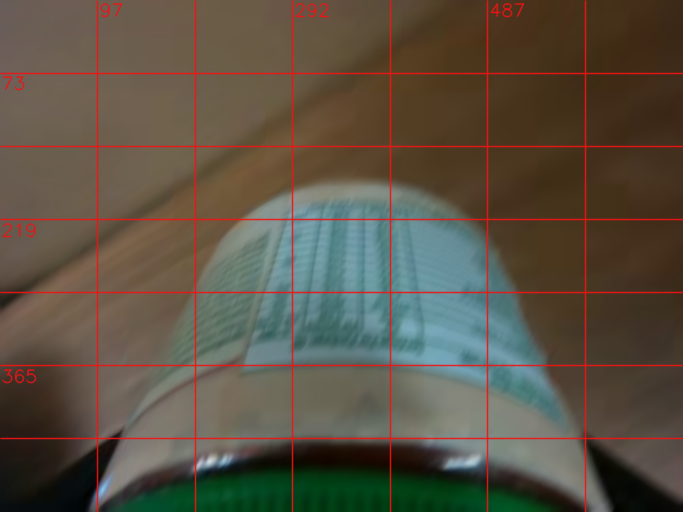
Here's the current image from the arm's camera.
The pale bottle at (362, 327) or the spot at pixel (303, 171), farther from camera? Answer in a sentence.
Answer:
Checking the pale bottle at (362, 327) against the spot at pixel (303, 171), the farther from the camera turns out to be the spot at pixel (303, 171).
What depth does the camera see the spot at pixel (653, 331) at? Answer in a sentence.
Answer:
The z-distance from the camera to the spot at pixel (653, 331) is 0.217 meters.
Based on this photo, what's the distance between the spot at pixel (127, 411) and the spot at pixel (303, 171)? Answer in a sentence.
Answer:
The distance separating the spot at pixel (127, 411) and the spot at pixel (303, 171) is roughly 0.166 meters.
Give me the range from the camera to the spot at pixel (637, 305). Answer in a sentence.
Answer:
The spot at pixel (637, 305) has a depth from the camera of 0.222 meters.
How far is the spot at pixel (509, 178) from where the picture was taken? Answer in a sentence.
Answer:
Measured from the camera, the spot at pixel (509, 178) is 0.254 meters away.
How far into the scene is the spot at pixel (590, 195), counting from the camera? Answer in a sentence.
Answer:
The range from the camera to the spot at pixel (590, 195) is 0.243 meters.
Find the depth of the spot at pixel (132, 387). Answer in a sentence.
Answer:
The distance between the lens and the spot at pixel (132, 387) is 0.254 meters.
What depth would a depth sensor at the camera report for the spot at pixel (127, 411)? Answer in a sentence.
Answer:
The spot at pixel (127, 411) sits 0.251 meters from the camera.
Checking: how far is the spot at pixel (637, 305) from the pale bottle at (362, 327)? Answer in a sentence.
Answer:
The vector from the spot at pixel (637, 305) to the pale bottle at (362, 327) has a length of 0.212 meters.
